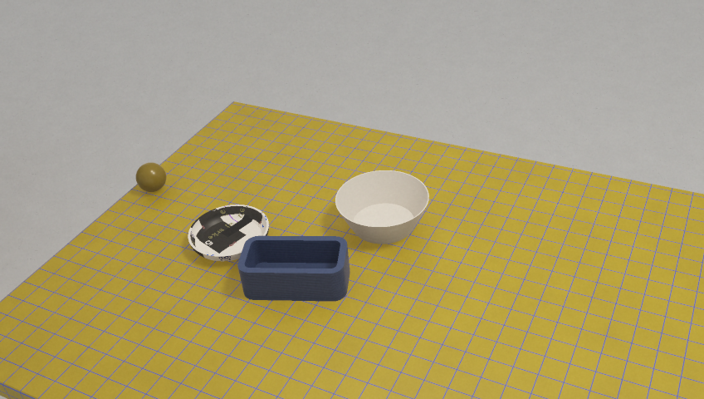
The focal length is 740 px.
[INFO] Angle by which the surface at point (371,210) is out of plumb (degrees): 89
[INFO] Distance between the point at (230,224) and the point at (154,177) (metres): 0.146
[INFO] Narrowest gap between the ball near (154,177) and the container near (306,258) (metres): 0.224
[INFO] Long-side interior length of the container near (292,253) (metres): 0.110
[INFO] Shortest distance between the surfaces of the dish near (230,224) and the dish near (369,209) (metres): 0.092
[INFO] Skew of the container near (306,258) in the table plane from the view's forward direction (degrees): 81
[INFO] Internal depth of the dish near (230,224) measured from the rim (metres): 0.016
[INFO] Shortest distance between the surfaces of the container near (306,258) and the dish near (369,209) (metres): 0.032
